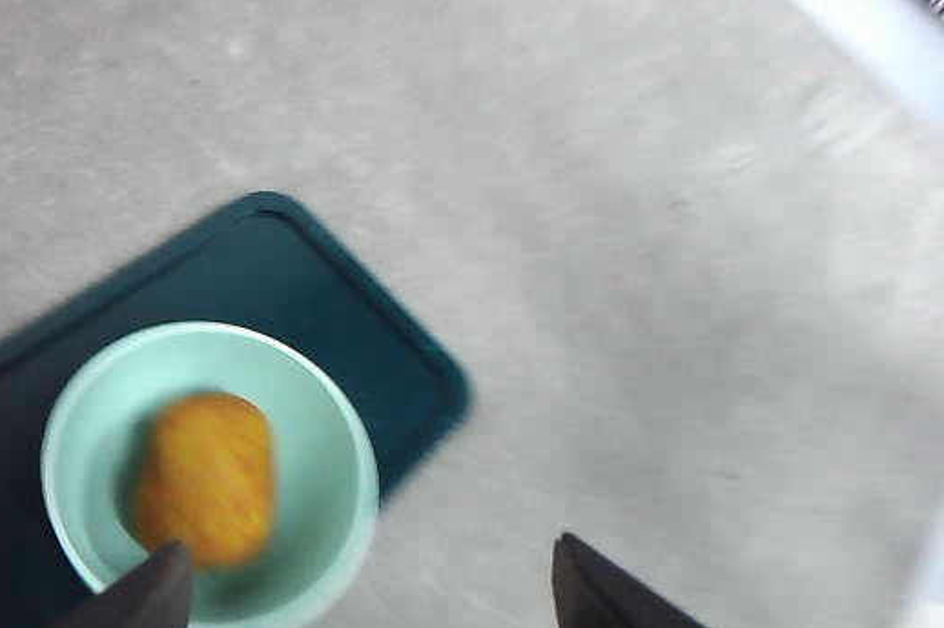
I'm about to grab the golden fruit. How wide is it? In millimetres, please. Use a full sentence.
The breadth of the golden fruit is about 55mm.

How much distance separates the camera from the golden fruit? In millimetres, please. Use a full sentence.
In this image, the depth of the golden fruit is roughly 320mm.

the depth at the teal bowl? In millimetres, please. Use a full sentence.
The picture puts the teal bowl at a depth of 353mm.

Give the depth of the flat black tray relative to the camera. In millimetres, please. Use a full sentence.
The camera sees the flat black tray at a depth of 435mm.

